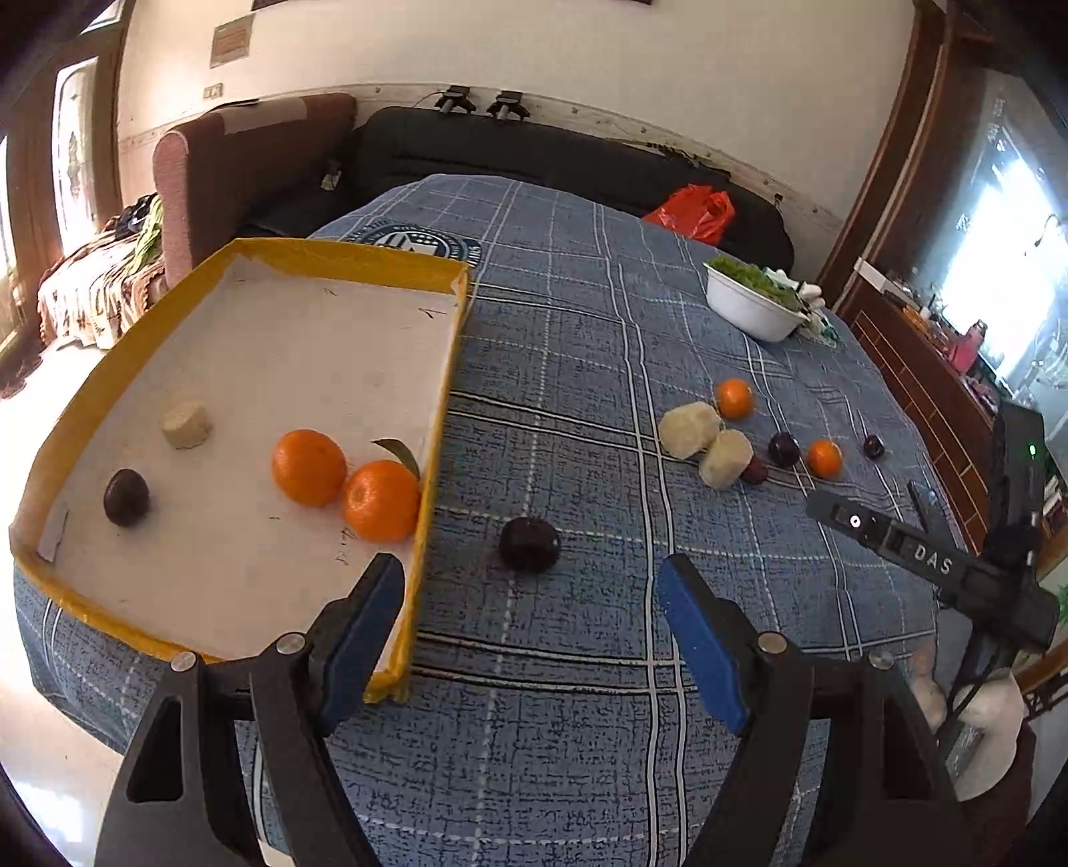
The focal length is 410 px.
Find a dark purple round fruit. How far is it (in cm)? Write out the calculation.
Position in the image: (528, 546)
Edges: (499, 542), (560, 548)
Apparent size = sqrt((560 - 499)^2 + (548 - 542)^2) = 61 px
Physical size ≈ 2.8 cm
Distance = focal length * physical size / apparent size = 410 * 2.8 / 61 = 18.8 cm
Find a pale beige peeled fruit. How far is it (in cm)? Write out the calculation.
Position in the image: (687, 429)
Edges: (677, 406), (701, 450)
Apparent size = sqrt((701 - 677)^2 + (450 - 406)^2) = 50 px
Physical size ≈ 3.2 cm
Distance = focal length * physical size / apparent size = 410 * 3.2 / 50 = 26.2 cm
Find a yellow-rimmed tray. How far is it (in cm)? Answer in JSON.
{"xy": [335, 338], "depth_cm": 26.7}
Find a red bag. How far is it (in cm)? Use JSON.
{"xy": [695, 212], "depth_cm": 100.5}
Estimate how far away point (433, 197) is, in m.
0.529
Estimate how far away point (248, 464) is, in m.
0.183
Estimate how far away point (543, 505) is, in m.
0.221
